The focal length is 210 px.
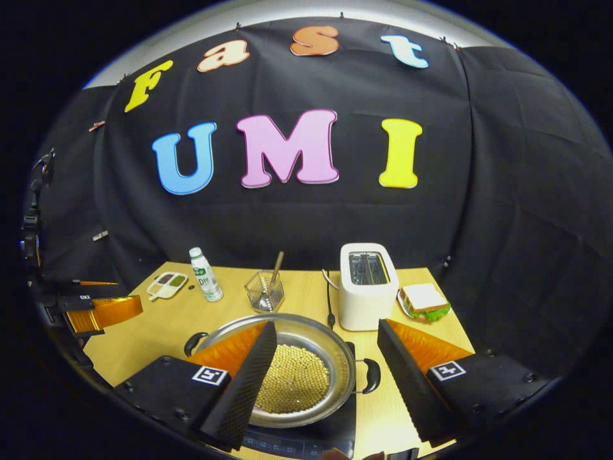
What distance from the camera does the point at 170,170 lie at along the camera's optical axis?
73.1cm

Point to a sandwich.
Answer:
(423, 301)

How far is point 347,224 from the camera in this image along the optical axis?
2.797ft

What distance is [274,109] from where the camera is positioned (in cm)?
69.6

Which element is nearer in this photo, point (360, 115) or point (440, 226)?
point (360, 115)

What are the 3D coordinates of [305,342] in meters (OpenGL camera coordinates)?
(-0.007, -0.258, -0.360)

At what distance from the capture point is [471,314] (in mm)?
705

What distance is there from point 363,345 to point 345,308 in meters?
0.119

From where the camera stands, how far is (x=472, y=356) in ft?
0.176

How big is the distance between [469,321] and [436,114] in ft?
3.824

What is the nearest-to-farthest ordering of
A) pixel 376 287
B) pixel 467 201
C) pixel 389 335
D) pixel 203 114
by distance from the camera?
pixel 389 335
pixel 376 287
pixel 203 114
pixel 467 201

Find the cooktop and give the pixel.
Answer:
[304,441]

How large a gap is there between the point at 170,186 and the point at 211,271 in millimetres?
504

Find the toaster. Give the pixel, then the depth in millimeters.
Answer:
(366,283), 417 millimeters

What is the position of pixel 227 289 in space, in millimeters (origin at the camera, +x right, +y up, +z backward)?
(-291, -240, -683)

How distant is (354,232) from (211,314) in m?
0.667

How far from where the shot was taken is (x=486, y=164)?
24.84 inches

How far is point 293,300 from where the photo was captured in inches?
24.02

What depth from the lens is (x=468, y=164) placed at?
0.717m
